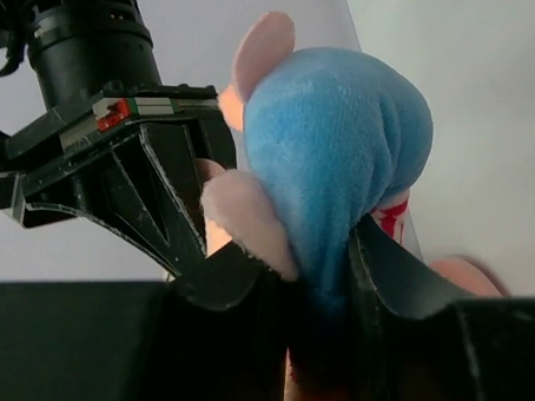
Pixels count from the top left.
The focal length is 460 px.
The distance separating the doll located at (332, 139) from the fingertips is 0.052 metres.
